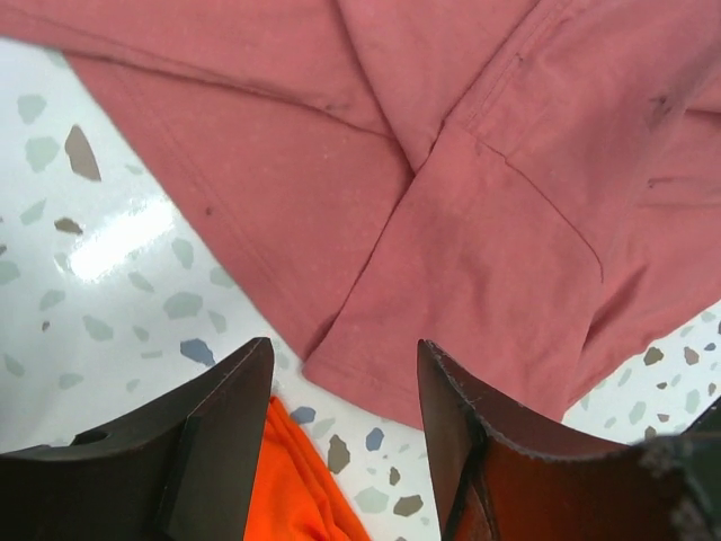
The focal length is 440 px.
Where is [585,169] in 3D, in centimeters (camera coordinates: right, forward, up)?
(14.0, 28.2, 6.7)

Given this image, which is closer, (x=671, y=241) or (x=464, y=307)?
(x=464, y=307)

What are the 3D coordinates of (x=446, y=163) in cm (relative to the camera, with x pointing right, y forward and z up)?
(4.8, 26.8, 6.7)

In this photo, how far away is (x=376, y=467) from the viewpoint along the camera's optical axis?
0.943ft

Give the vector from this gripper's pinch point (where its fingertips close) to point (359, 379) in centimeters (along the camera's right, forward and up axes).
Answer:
(0.3, 12.7, -4.1)

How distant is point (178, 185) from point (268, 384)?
0.139 m

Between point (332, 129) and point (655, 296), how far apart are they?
0.904 ft

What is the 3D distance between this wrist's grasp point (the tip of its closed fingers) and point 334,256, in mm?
117

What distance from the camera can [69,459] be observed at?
0.150ft

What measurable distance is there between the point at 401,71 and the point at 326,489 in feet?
0.833

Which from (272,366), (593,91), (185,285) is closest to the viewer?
(272,366)

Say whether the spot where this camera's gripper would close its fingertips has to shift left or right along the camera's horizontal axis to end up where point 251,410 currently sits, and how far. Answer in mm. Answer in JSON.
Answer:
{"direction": "left", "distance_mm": 23}

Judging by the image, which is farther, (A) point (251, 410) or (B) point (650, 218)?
(B) point (650, 218)

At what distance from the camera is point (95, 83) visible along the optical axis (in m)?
0.214

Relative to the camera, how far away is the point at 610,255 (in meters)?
0.307

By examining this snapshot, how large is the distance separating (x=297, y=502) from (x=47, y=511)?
213mm

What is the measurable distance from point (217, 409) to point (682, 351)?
390 millimetres

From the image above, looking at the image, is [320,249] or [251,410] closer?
[251,410]

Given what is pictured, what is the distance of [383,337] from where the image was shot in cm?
27.5

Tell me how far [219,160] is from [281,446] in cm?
15.8

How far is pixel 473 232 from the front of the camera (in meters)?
0.283

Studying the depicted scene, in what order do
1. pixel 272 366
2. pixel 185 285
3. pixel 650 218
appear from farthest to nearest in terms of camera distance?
pixel 650 218 → pixel 185 285 → pixel 272 366

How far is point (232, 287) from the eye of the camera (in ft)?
0.808

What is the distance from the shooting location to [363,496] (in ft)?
0.943

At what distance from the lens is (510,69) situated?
27.2 cm

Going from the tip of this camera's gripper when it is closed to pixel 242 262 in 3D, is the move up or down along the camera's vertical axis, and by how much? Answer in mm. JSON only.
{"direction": "up", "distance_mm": 31}

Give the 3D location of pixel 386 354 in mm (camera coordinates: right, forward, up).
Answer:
(12, 277, -51)
